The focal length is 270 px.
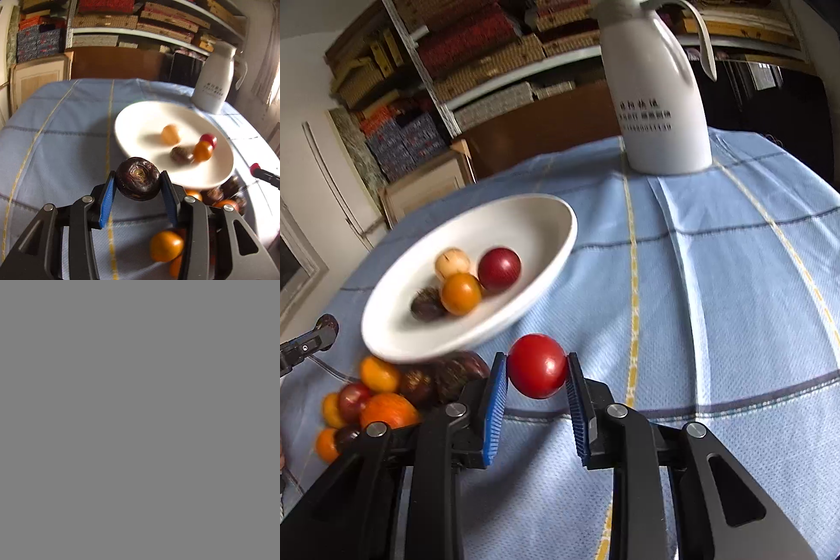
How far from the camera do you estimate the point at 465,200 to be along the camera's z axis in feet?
1.80

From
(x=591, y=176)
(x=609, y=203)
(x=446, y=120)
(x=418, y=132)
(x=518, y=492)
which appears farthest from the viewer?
(x=418, y=132)

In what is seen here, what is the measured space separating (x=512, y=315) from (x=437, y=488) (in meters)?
0.14

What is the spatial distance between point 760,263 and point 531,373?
0.647 ft

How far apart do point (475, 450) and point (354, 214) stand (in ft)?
5.32

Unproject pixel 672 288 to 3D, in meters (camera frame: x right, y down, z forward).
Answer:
(0.084, 0.006, 0.187)

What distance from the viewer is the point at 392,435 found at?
0.187ft

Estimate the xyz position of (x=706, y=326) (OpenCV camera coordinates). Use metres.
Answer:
(0.097, 0.029, 0.154)

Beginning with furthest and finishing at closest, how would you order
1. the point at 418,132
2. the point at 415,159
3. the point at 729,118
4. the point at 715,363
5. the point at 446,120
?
1. the point at 415,159
2. the point at 418,132
3. the point at 446,120
4. the point at 729,118
5. the point at 715,363

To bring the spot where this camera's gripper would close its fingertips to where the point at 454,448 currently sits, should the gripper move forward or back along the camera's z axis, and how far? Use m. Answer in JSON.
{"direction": "back", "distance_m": 0.068}

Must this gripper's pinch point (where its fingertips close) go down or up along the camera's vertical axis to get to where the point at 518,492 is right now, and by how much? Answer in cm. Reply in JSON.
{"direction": "down", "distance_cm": 7.2}

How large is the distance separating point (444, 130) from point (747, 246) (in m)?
1.43

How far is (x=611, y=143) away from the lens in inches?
20.73

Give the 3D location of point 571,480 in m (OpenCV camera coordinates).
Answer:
(0.008, 0.104, 0.109)

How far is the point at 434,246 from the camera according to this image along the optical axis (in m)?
0.34

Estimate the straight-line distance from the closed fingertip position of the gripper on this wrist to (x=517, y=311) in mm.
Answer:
56

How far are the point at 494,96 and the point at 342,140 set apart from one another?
37.62 inches

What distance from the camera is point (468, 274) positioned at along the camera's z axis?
0.22m

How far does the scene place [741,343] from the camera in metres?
0.13

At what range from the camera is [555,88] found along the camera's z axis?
0.96m

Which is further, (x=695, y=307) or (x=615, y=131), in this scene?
(x=615, y=131)

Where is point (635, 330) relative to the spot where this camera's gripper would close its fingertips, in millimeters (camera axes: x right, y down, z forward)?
(61, -10, 46)

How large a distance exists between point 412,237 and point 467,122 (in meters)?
0.91

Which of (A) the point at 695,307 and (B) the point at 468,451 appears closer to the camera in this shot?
(B) the point at 468,451

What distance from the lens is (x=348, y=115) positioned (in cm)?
99.0

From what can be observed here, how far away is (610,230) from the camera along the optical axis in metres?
0.27

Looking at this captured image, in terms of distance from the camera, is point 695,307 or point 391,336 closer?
point 695,307
